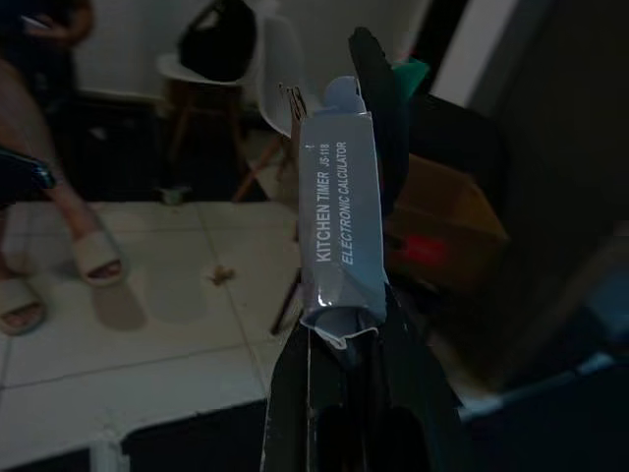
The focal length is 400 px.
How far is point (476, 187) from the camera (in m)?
1.049
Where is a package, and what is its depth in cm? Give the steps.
Position in the image: (338, 221)
Opposite edges: (299, 212), (380, 210)
Span in the image = √((380 - 299)² + (212 - 210)²) = 81 px
True span ≈ 1.8 cm
Distance = focal length · true span / span in the image = 400 · 1.8 / 81 = 8.9 cm
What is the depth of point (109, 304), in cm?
109.4
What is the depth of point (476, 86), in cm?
108.5
